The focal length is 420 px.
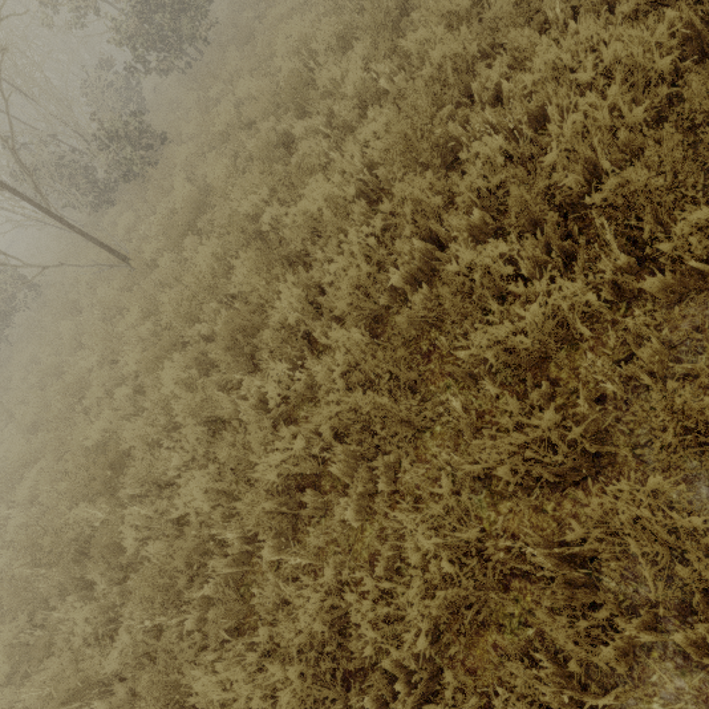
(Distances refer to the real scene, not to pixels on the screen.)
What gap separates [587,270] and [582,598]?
202 centimetres

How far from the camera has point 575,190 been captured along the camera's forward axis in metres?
3.20

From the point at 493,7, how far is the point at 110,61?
17828 mm

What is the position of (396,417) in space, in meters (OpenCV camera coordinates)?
(0.32, 0.49, 3.38)

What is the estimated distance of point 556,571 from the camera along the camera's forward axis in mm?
2494

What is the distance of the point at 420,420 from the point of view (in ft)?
11.1

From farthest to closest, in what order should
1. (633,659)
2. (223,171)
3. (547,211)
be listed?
(223,171) > (547,211) > (633,659)

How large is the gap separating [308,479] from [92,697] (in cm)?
329

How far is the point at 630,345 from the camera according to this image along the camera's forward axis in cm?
279

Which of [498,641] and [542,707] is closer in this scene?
[542,707]

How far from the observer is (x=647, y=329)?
2.66m

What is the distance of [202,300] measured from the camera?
6074 millimetres

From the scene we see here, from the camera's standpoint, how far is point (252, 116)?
791 centimetres

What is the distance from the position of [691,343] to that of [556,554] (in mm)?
1452

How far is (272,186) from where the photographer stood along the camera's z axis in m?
6.30

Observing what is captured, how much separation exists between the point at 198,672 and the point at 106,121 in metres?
13.2

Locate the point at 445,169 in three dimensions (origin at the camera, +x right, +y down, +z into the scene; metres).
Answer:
(0.99, -2.04, 4.63)

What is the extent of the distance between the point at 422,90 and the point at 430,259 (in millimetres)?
2072

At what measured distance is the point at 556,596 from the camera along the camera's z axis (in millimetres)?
2244

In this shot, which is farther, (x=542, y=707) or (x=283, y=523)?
(x=283, y=523)

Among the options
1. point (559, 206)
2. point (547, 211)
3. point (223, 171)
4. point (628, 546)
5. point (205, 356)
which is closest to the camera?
point (628, 546)

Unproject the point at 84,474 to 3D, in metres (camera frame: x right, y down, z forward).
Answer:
(-4.07, 1.80, 6.33)

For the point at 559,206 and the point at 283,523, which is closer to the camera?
the point at 559,206
